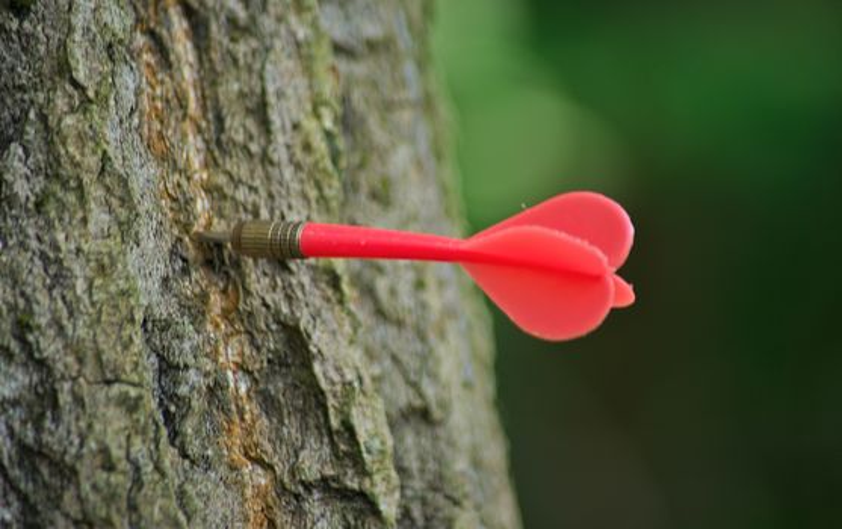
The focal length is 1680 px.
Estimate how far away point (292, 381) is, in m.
0.472
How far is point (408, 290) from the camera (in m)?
0.567
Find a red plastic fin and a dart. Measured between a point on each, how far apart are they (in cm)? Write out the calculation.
Red plastic fin: at (581, 222), depth ~ 44.0 cm
Dart: at (499, 259), depth ~ 44.3 cm
Gap in the image plane ~ 2.3 cm
Depth gap = 44.3 - 44.0 = 0.3 cm
Distance = sqrt(gap in the image plane**2 + depth gap**2) = sqrt(2.3**2 + 0.3**2) = 2.3 cm
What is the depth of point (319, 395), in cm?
47.2
